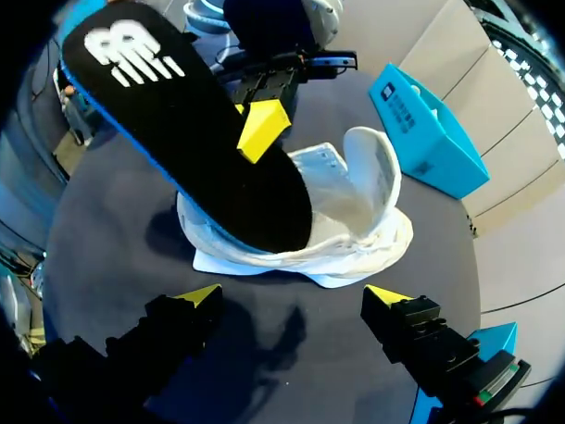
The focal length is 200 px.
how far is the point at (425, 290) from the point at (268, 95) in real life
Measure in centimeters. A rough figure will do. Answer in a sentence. The straight-line distance between the point at (268, 95) and the point at (425, 290) is 37 cm.
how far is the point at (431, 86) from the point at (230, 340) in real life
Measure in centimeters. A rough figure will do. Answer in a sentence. The straight-line distance between the point at (230, 340) and the point at (431, 86) is 224 cm.
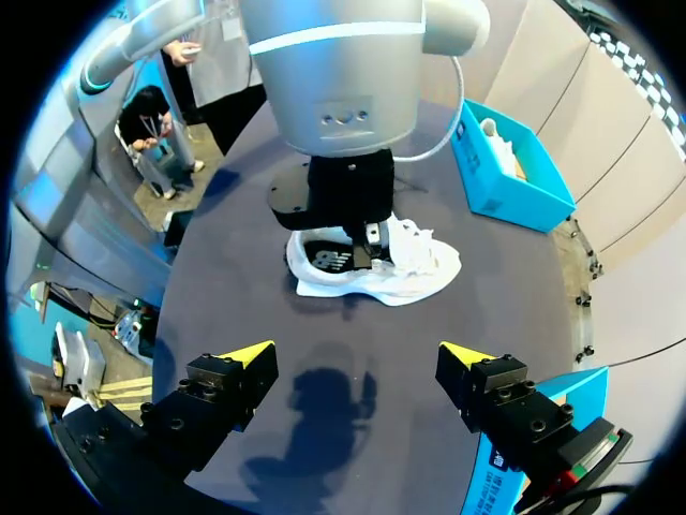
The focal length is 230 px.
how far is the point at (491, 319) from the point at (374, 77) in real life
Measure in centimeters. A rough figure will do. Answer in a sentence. The straight-line distance between the point at (374, 77) and the point at (491, 319) is 44 cm.
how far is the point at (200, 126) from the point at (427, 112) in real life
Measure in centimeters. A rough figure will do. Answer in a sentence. The straight-line distance between the point at (427, 112) and the point at (200, 126) is 246 cm.
